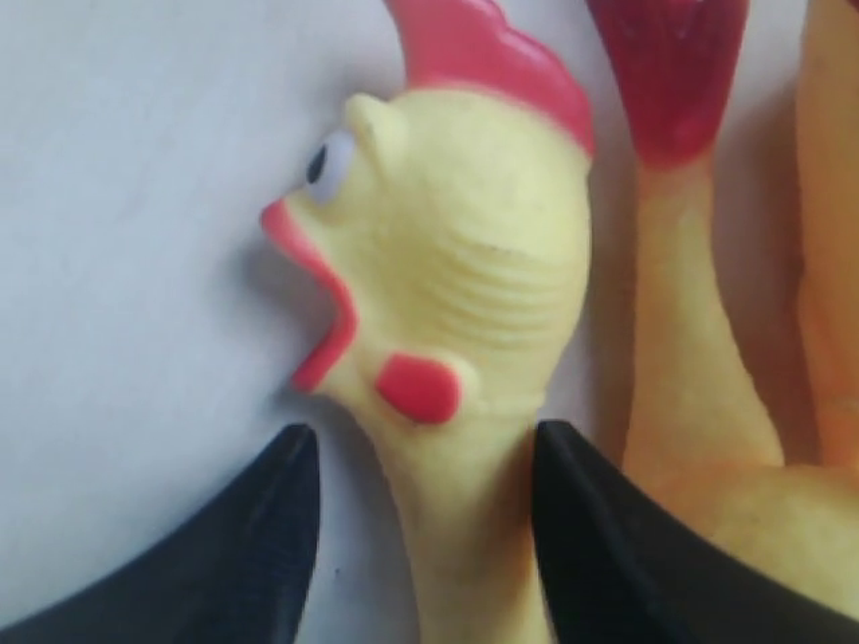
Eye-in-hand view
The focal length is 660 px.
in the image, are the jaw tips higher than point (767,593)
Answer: yes
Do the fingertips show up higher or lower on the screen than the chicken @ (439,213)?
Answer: lower
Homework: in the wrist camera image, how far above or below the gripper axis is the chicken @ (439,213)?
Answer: up: 4.8 centimeters
